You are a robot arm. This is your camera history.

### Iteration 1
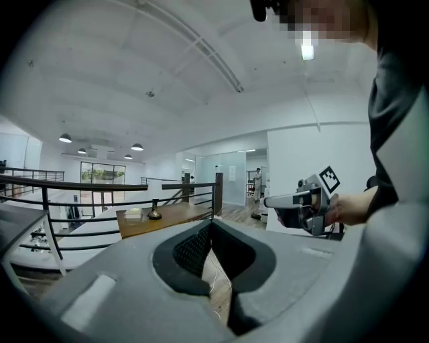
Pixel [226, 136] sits 2.44m from the camera.
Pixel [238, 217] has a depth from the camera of 2.80m.
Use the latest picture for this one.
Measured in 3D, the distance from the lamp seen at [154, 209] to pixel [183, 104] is 3.38m.

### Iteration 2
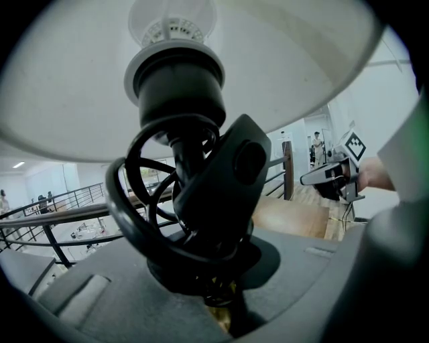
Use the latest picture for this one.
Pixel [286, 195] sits 1.58m from the camera.
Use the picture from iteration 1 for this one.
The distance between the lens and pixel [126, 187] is 0.99m.
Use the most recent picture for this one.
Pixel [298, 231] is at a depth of 0.39m.
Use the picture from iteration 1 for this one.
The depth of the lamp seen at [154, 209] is 0.88m.
